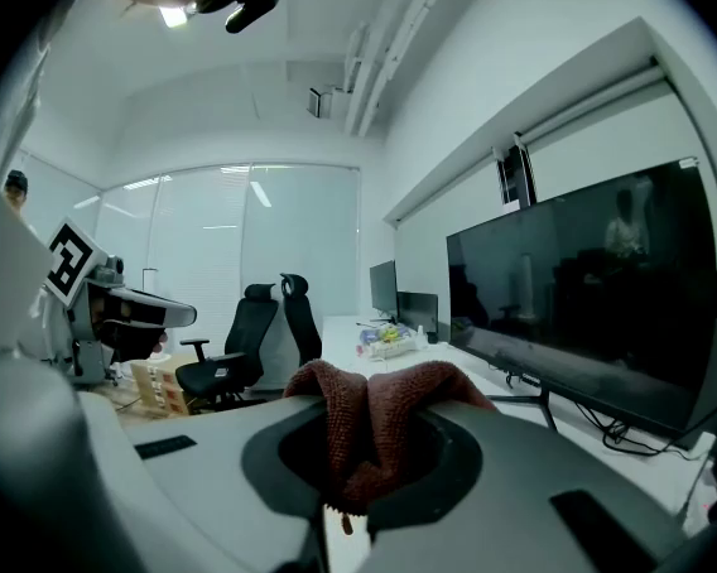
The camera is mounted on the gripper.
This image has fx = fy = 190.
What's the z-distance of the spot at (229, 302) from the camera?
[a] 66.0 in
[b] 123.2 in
[a]
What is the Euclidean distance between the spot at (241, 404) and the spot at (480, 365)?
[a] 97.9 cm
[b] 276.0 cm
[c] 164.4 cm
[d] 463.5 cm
[c]
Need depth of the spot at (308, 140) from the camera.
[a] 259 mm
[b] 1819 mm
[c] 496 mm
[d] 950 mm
[b]
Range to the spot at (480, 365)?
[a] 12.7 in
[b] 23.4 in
[b]
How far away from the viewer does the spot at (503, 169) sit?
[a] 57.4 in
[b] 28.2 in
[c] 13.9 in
[b]
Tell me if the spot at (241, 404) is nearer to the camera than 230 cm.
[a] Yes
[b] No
[a]
